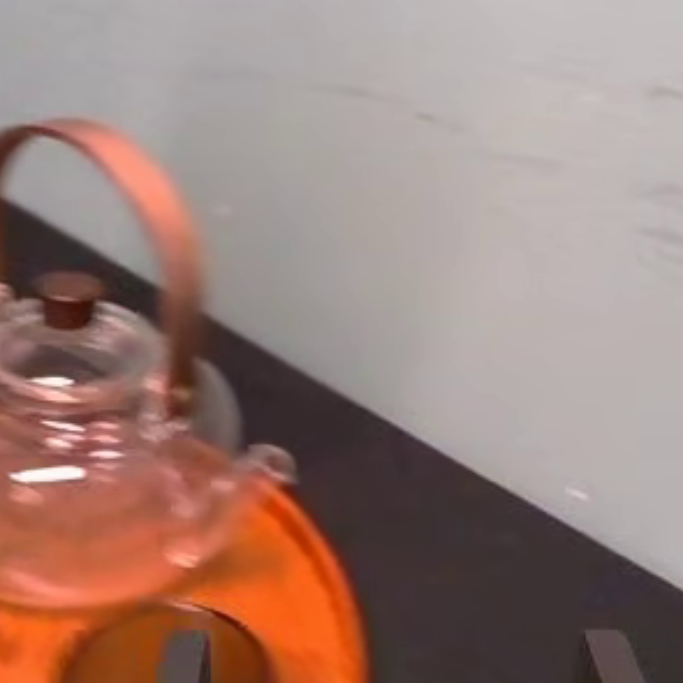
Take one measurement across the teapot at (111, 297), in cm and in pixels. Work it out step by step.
Real span: about 18.1 cm
Edge pixels: (111, 130), (111, 603)
Apparent span = 603 - 130 = 473 px
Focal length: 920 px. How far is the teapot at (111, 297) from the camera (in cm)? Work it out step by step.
Depth = focal length * real span / apparent span = 920 * 18.1 / 473 = 35.2 cm
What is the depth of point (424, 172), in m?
0.50
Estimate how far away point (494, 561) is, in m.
0.45
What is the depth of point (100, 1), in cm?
64.4
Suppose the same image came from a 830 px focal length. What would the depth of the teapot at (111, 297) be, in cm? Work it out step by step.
Depth = focal length * real span / apparent span = 830 * 18.1 / 473 = 31.8 cm
